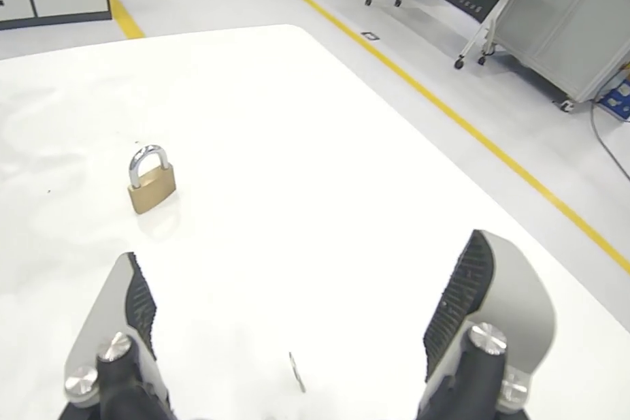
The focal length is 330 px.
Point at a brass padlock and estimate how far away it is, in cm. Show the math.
Location: (156, 185)
Endpoints: (136, 151), (160, 202)
Span in the image = √((160 − 136)² + (202 − 151)²) = 56 px
Actual span ≈ 5.1 cm
Depth = focal length × actual span / span in the image = 330 × 5.1 / 56 = 30.1 cm
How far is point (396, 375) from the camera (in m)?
0.254
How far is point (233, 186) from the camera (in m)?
0.338
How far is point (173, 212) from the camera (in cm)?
30.8
